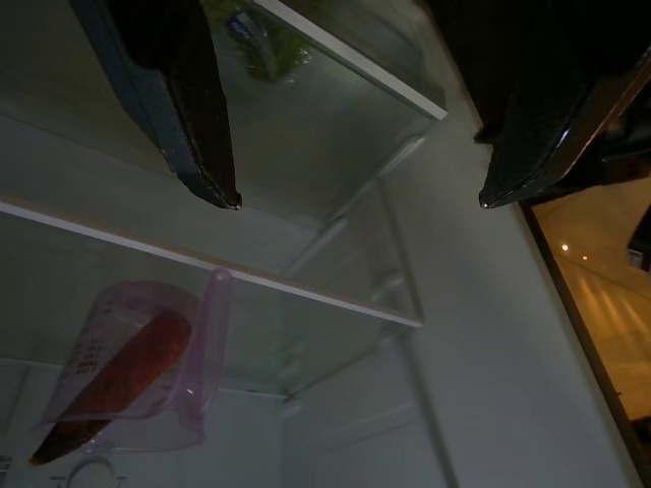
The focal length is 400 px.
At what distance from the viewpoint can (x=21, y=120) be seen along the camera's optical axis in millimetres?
454

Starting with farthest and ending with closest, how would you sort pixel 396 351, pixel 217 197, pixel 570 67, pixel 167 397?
pixel 396 351
pixel 167 397
pixel 217 197
pixel 570 67

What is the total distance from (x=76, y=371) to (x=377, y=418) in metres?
0.278

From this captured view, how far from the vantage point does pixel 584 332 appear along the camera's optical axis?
30.5cm

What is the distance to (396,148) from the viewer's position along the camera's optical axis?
520 mm

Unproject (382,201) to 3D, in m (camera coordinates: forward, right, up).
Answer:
(0.518, 0.070, 0.061)

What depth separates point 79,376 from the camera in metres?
0.279

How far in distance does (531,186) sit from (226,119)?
0.072 metres

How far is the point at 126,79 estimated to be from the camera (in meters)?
0.067

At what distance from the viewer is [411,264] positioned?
439 mm

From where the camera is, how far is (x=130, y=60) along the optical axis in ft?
0.208

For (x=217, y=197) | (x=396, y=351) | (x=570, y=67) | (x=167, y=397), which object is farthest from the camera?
(x=396, y=351)

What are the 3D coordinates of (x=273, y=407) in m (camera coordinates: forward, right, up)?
(0.577, -0.079, -0.226)

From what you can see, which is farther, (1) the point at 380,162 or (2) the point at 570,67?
(1) the point at 380,162

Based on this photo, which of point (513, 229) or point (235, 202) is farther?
point (513, 229)

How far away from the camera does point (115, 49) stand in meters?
0.063

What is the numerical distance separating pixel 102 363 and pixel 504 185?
285 millimetres

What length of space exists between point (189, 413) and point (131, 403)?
0.124 ft

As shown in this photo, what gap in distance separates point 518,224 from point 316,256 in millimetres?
326

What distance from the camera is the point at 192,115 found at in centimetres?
7.5

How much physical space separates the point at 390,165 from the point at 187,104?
0.468 meters

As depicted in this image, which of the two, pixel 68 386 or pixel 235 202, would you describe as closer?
pixel 235 202

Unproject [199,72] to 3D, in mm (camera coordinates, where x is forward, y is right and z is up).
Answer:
(76, -25, 34)
